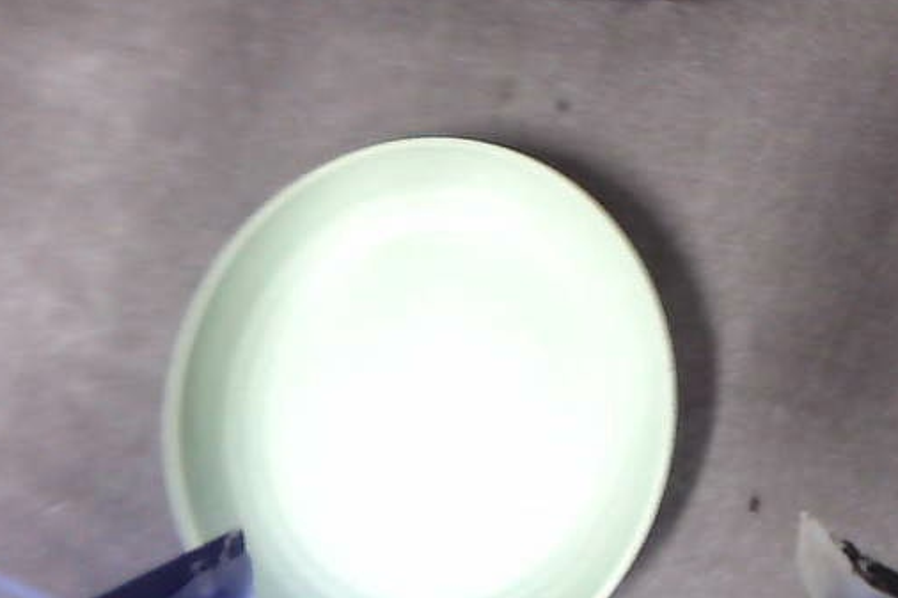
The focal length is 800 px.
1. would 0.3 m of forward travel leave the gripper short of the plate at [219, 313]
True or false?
False
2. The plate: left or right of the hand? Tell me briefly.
My answer: left.
